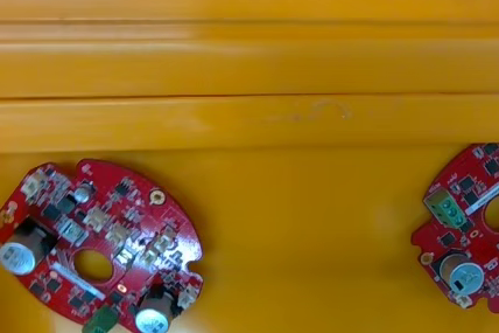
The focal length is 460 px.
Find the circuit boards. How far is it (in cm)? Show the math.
Pixel: (105, 248)
Opposite edges: (27, 174), (175, 316)
Span in pixels = sqrt((175 - 27)^2 + (316 - 174)^2) = 205 px
Real span: about 8.9 cm
Depth = focal length * real span / span in pixels = 460 * 8.9 / 205 = 20.0 cm
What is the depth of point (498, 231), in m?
0.224
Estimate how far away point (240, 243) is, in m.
0.223
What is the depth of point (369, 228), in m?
0.225
